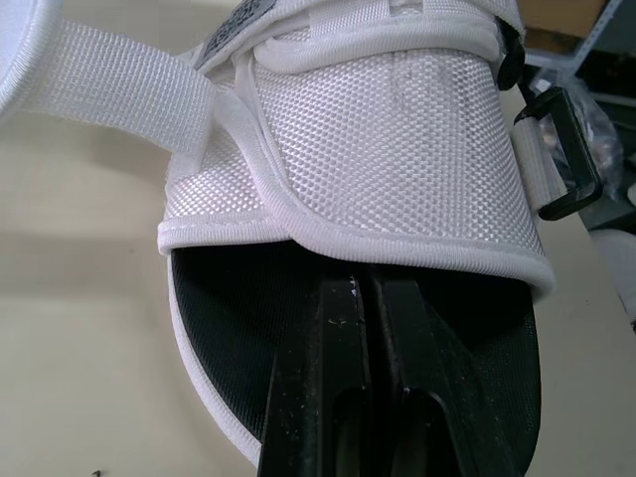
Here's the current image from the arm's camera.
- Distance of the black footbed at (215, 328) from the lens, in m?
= 0.097
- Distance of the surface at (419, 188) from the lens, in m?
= 0.087
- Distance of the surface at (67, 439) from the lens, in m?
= 0.085
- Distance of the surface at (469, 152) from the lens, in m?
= 0.092
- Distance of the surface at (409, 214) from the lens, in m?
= 0.085
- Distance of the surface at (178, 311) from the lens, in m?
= 0.100
